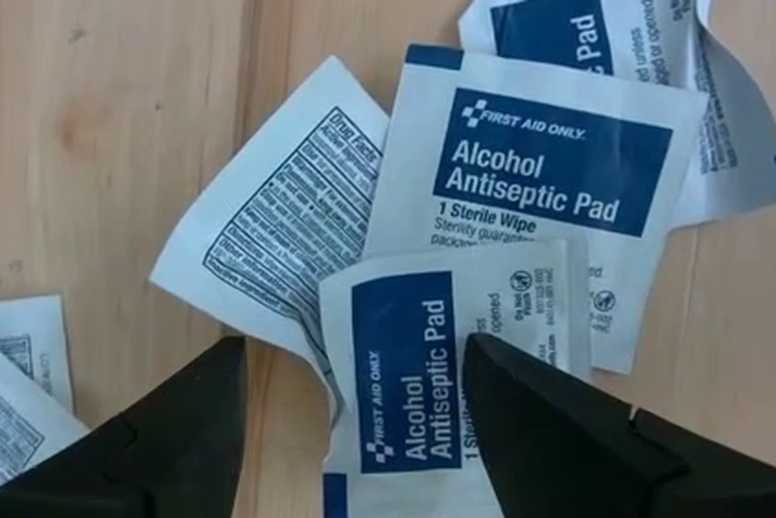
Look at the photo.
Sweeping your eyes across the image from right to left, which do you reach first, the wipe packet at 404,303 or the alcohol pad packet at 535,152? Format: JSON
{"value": "the alcohol pad packet"}
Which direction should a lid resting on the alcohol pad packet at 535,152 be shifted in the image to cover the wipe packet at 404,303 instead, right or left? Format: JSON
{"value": "left"}
